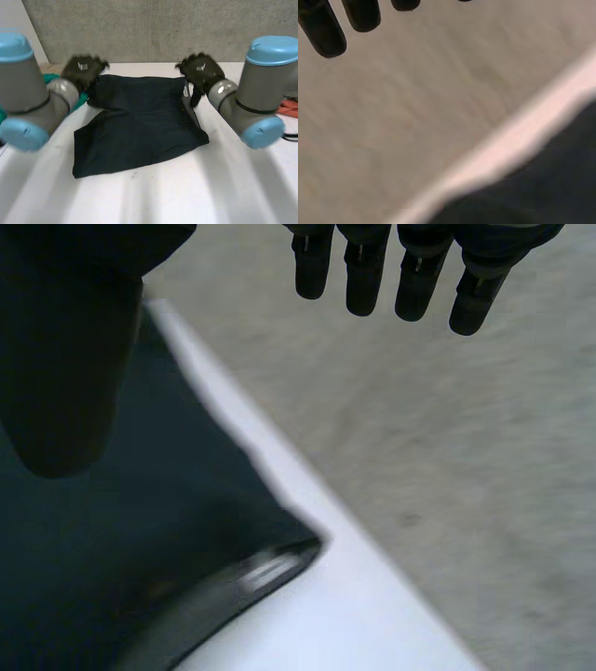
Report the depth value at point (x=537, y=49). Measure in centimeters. 68.7
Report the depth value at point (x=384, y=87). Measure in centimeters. 61.0
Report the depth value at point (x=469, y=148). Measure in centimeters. 66.4
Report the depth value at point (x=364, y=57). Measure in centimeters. 59.6
